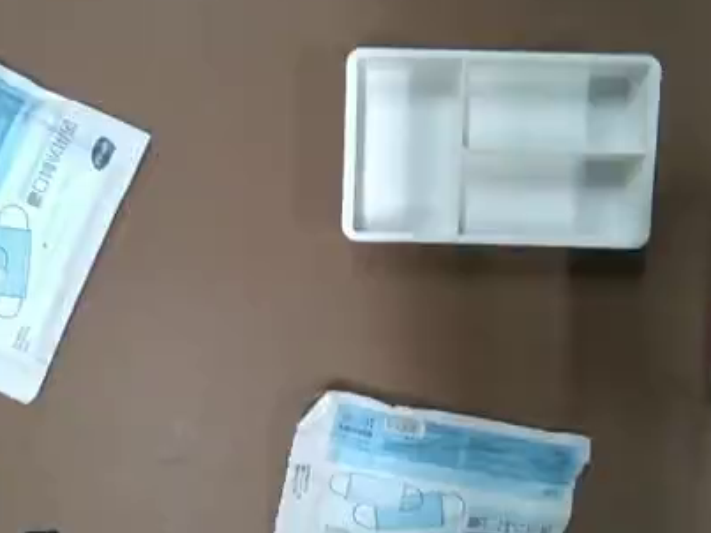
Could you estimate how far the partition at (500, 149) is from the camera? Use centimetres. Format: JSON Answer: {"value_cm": 56.8}
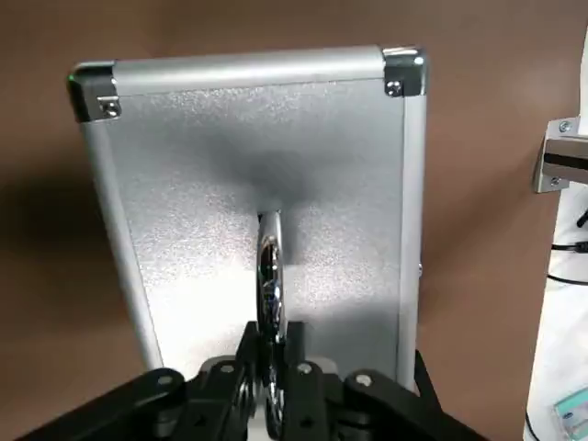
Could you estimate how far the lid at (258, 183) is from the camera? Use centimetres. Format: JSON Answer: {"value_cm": 16.7}
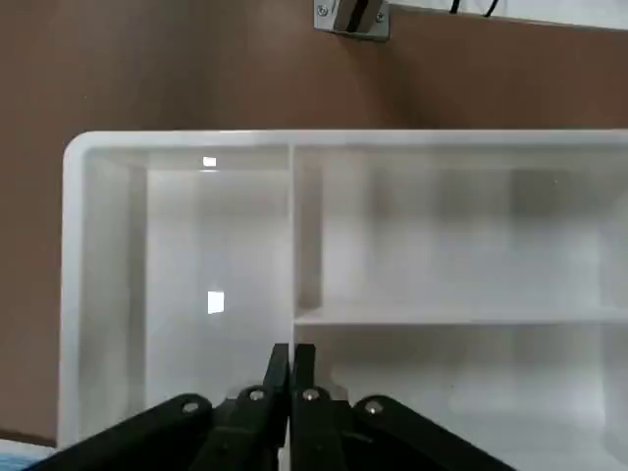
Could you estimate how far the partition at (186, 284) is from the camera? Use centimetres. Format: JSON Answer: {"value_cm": 17.5}
